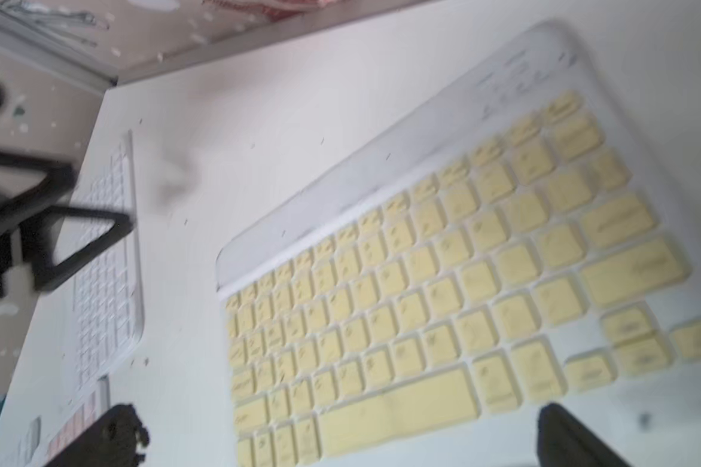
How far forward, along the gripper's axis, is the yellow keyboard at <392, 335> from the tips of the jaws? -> It's 0.078 meters.
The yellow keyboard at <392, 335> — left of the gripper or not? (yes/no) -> no
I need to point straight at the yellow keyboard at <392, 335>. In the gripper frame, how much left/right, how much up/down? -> It's 0.025 meters right and 0.051 meters down in the gripper's frame.
